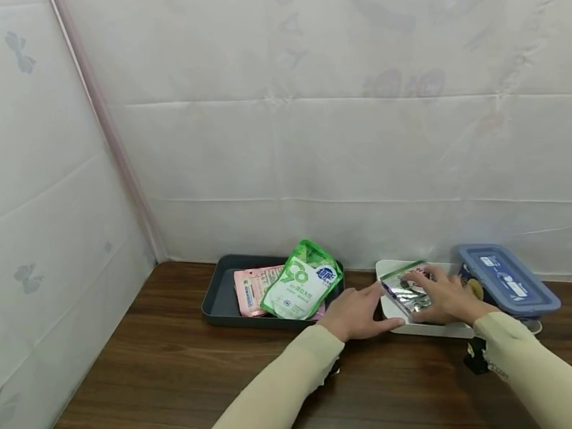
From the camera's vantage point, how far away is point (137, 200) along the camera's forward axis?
0.683 meters

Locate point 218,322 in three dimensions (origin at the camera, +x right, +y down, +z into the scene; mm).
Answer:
(-126, 223, 622)

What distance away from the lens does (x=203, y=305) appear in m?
0.640

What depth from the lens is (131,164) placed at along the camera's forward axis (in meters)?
0.618

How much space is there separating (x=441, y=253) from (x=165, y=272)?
60.1 cm

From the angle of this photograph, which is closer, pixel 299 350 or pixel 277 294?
pixel 299 350

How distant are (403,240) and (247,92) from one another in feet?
1.432

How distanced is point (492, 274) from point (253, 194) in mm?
469

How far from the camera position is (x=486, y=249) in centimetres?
67.0

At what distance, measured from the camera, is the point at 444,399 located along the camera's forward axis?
19.78 inches

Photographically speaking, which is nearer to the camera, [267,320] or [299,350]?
[299,350]

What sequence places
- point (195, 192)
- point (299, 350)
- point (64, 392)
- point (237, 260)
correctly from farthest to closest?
point (237, 260)
point (195, 192)
point (64, 392)
point (299, 350)

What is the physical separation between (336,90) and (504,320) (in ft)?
1.403

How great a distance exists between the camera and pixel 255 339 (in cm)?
59.9

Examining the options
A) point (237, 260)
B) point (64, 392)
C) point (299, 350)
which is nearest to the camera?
point (299, 350)

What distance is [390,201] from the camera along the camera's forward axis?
0.639 m

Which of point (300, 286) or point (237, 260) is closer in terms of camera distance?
point (300, 286)

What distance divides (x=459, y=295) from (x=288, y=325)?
30.0cm

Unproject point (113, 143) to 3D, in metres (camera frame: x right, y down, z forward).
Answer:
(-0.297, -0.134, 0.596)

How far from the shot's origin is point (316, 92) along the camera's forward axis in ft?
1.691

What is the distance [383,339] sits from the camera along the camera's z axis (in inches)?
24.25

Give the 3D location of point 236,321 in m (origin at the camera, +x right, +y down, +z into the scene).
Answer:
(-0.092, 0.221, 0.623)

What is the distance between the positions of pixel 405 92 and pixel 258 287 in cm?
44.5
